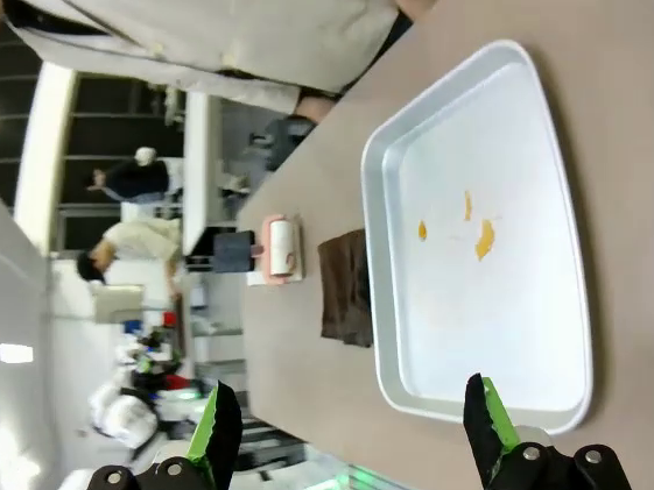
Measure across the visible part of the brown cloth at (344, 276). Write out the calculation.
Real size ≈ 16.7 cm
Endpoints: (343, 235), (347, 343)
Size in pixels = sqrt((347 - 343)^2 + (343 - 235)^2) = 108 px
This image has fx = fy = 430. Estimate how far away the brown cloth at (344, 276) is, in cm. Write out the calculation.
Depth = focal length * real size / size in pixels = 430 * 16.7 / 108 = 66.5 cm
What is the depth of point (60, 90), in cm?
515.2
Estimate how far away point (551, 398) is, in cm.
32.9
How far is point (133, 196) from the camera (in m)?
3.957
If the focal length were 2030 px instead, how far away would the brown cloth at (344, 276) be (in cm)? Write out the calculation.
Depth = focal length * real size / size in pixels = 2030 * 16.7 / 108 = 313.9 cm
